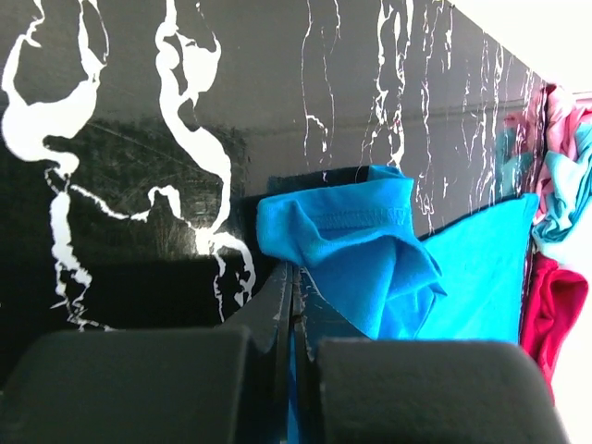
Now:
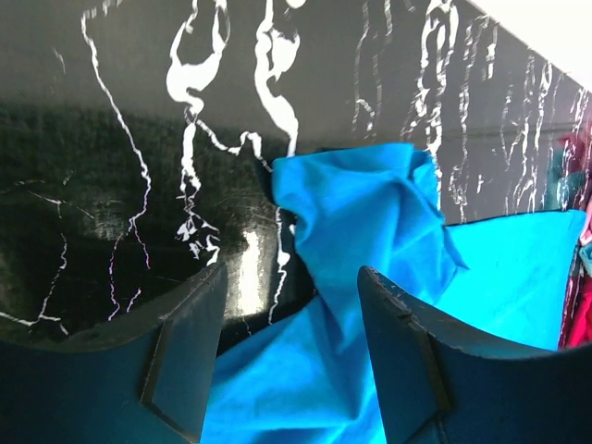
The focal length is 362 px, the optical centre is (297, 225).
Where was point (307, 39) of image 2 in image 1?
[231, 44]
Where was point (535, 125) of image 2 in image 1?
[491, 114]
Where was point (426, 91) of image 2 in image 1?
[385, 93]
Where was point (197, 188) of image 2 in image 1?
[86, 284]
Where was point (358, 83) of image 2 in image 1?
[305, 95]
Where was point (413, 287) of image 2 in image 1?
[392, 329]
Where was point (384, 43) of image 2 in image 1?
[332, 39]
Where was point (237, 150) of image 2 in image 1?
[144, 215]
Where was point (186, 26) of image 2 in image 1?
[26, 42]
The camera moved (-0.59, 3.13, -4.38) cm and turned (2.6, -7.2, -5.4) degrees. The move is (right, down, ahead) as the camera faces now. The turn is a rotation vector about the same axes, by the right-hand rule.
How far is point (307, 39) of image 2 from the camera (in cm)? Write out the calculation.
Same point in image 1: (231, 44)
Lens distortion: small
Corrected for the turn = (231, 44) rotated by (-2.6, 7.2, 5.4) degrees = (294, 63)
Parallax in y = 63 − 39 = 24 px
Pixels from centre = 63 − 225 = -162 px
Depth = (focal length × move down − pixels from centre × move ahead) / parallax = (362 × 3.13 − (-162) × (-4.38)) / 24 = (1133.06 − 709.56) / 24 = 423.5 / 24 = 17.6 cm
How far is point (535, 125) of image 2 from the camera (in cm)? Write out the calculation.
Same point in image 1: (491, 114)
Lens distortion: small
Corrected for the turn = (491, 114) rotated by (-2.6, 7.2, 5.4) degrees = (561, 146)
Parallax in x = 561 − 535 = 26 px
Pixels from centre = 561 − 297 = 264 px
Depth = (focal length × move right − pixels from centre × move ahead) / parallax = (362 × (-0.59) − 264 × (-4.38)) / 26 = (-213.58 − (-1156.32)) / 26 = 942.74 / 26 = 36.3 cm
